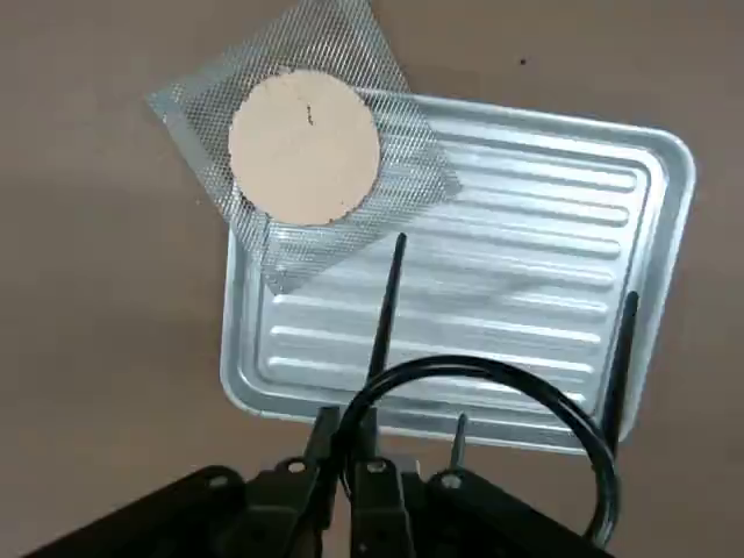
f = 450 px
Only counting the approach direction, the ridged silver tray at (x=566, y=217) is forward of the fingertip plane by 4.8 inches.
The sideways correction needed to align the end effector with the ridged silver tray is 4.7 inches right.
In the wrist view, the vertical jog that puts the tool tip in line with the ridged silver tray is 3.0 inches up.
